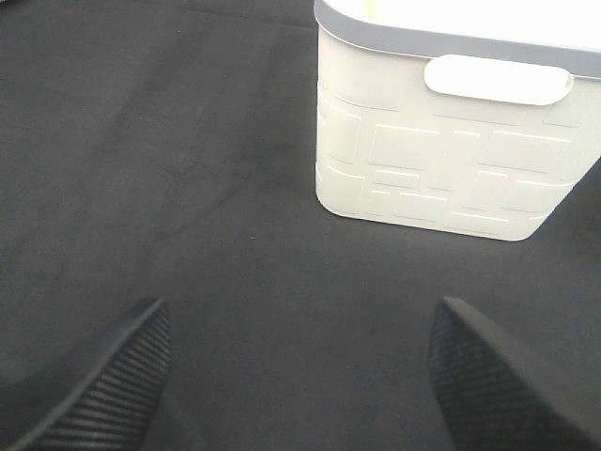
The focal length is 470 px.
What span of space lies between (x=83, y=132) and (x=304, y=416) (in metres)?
0.364

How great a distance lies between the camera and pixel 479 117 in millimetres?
325

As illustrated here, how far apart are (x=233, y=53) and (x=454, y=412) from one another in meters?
0.575

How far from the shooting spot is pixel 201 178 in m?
0.465

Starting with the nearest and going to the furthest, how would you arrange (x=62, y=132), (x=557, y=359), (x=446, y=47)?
(x=446, y=47), (x=557, y=359), (x=62, y=132)

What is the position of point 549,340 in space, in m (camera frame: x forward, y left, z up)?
(0.379, -0.199, -0.105)

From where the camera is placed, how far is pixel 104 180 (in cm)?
45.6

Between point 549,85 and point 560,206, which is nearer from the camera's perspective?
point 549,85

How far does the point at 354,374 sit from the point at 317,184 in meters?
0.168

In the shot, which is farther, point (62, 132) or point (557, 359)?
point (62, 132)

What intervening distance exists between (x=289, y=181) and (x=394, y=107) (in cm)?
16.9

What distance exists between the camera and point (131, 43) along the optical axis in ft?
1.987

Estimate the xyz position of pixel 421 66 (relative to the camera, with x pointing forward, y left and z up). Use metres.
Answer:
(0.296, -0.076, 0.090)

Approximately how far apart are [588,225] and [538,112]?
0.205 meters

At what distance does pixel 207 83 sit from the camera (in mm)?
564

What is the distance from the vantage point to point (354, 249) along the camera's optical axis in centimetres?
42.3

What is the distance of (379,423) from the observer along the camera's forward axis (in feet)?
1.080

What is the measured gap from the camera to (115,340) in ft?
0.296

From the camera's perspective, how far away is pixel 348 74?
0.311 metres

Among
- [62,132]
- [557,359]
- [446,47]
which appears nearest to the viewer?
[446,47]

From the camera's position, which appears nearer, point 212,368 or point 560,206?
point 212,368

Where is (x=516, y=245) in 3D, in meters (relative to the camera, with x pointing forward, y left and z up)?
(0.437, -0.199, -0.034)

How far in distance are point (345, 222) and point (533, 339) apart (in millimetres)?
182
